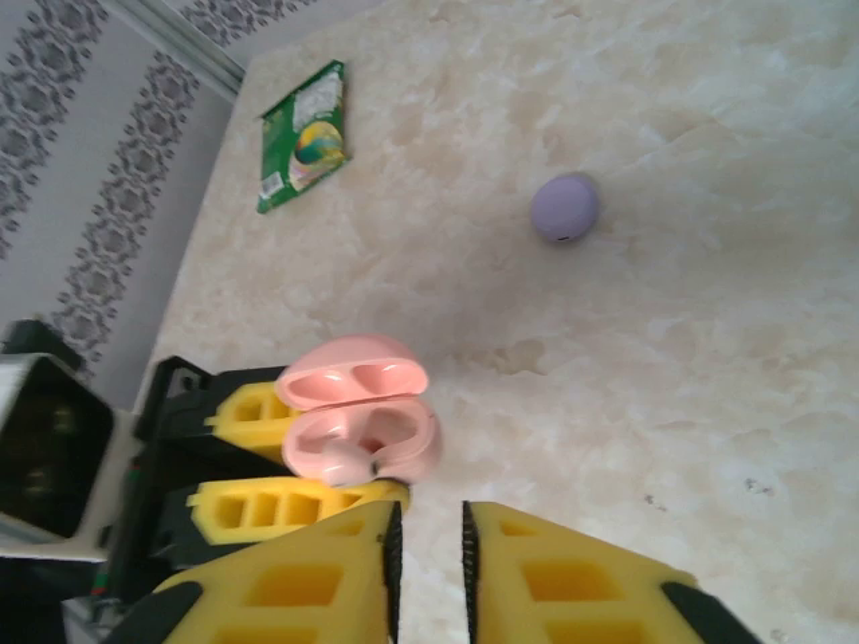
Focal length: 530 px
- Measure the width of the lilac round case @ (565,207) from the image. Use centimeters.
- 4.8 centimeters
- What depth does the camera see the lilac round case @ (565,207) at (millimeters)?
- 376 millimeters
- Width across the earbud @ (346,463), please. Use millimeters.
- 14 millimeters
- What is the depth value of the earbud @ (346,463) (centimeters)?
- 14.3 centimeters
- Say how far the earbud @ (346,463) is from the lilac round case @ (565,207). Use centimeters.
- 28.9 centimeters
